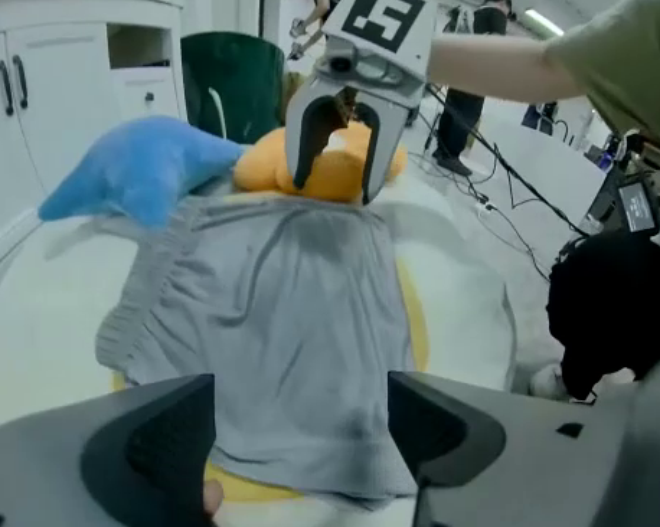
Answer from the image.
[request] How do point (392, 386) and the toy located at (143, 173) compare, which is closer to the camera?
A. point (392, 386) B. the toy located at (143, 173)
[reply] A
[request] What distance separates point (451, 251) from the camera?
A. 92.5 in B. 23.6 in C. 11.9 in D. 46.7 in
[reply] C
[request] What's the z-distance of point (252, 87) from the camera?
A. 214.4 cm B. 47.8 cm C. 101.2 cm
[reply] C
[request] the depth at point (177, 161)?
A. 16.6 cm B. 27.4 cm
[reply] B
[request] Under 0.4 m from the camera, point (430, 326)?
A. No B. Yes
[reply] B
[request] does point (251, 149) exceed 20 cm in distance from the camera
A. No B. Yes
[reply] B
